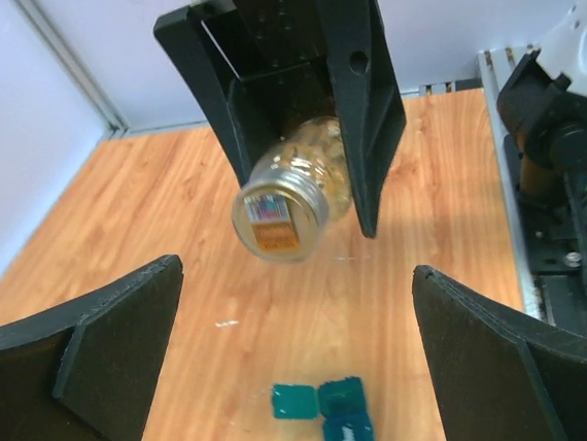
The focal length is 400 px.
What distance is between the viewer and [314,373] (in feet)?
1.238

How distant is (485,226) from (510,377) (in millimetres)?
385

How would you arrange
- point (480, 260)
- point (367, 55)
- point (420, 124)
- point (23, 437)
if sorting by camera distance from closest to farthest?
point (23, 437)
point (367, 55)
point (480, 260)
point (420, 124)

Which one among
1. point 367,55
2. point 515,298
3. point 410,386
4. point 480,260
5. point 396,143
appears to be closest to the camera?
point 367,55

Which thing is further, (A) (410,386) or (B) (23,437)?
(A) (410,386)

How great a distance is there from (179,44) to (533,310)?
0.357 m

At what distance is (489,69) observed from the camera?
1.976 ft

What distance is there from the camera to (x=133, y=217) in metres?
0.615

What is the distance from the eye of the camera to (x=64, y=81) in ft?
2.561

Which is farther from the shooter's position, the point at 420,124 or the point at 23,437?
the point at 420,124

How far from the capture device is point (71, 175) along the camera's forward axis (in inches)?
30.48

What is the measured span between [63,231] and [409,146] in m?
0.550

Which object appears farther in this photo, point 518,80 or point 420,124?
point 420,124

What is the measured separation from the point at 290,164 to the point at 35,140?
2.360ft

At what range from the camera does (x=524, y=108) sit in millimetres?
335

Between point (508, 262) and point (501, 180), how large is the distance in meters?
0.113

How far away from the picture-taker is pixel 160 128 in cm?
84.4

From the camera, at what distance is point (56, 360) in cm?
7.4

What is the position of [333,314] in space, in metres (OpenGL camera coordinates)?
(0.040, -0.096, -0.411)

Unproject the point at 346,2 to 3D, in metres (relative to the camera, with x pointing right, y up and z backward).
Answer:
(0.021, 0.088, -0.160)

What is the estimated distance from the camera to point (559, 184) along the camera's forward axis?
37.0cm

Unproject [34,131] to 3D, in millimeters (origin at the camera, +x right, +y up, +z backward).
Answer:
(-464, 159, -716)

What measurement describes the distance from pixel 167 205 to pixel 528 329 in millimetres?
582
